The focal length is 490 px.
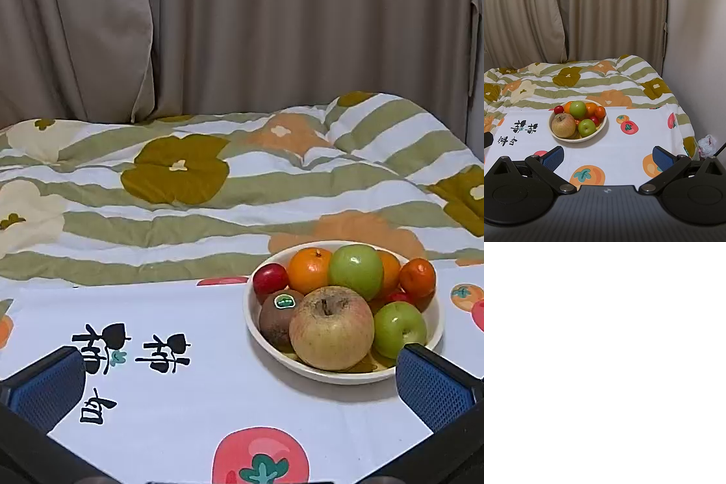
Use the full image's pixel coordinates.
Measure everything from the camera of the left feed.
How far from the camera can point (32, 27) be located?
125.7 cm

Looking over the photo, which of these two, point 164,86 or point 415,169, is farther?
point 164,86

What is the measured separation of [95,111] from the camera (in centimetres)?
136.1

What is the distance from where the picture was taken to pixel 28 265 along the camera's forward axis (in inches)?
34.47

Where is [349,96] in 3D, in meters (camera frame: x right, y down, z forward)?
(0.309, -0.416, 1.323)

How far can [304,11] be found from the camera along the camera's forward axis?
4.380 feet

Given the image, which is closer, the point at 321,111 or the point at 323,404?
the point at 323,404

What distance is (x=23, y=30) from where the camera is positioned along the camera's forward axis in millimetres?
1241

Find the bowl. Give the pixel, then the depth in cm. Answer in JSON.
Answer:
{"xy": [344, 370], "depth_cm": 41.6}

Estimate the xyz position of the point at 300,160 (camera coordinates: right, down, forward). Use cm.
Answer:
(14.1, -19.7, 115.2)

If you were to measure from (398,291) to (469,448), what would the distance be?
1.400 ft

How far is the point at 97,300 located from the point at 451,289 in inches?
15.72

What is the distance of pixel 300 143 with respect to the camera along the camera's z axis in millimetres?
1234

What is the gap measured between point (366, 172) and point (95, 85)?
80.7cm

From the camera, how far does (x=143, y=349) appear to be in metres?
0.459

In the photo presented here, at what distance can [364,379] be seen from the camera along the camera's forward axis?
37.9cm

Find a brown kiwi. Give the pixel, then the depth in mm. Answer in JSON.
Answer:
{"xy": [280, 315], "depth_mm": 434}

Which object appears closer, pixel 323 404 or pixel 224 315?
pixel 323 404

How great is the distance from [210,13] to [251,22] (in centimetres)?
13.1
